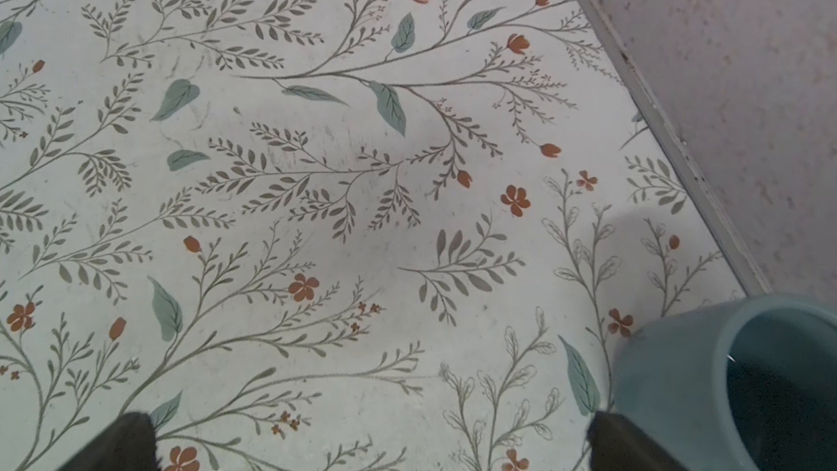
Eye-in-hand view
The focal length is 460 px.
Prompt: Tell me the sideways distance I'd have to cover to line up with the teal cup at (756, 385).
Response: Right by 0.183 meters

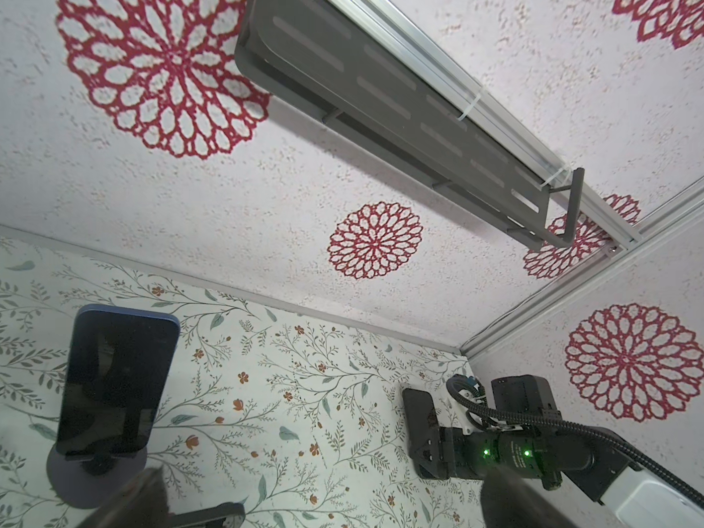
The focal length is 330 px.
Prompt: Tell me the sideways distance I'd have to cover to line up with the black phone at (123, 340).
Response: Left by 0.162 meters

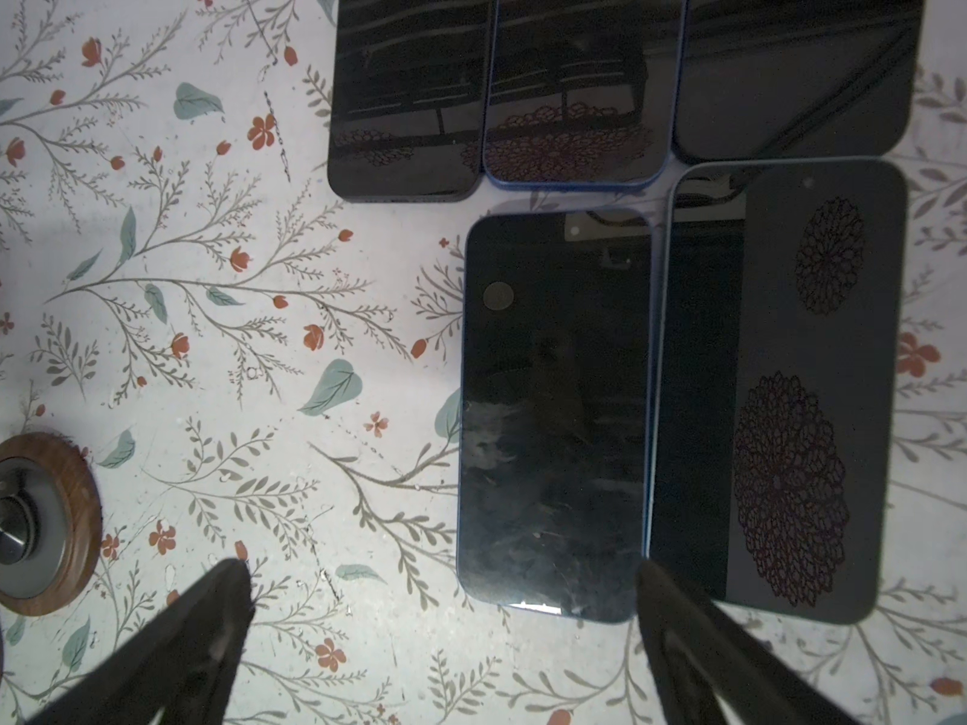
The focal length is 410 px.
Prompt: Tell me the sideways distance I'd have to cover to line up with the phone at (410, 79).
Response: Left by 0.017 meters

